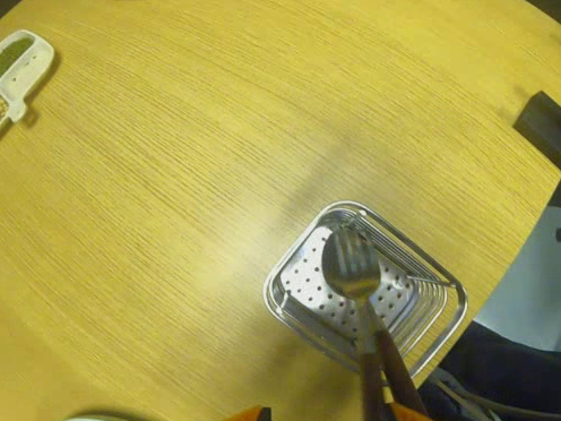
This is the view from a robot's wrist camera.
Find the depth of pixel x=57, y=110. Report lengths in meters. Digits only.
0.325
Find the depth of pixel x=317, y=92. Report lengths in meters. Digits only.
0.310
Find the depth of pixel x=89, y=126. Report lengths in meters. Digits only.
0.318
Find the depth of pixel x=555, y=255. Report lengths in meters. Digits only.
1.136
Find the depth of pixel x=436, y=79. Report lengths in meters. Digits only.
0.308
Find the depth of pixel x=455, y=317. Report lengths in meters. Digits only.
0.250
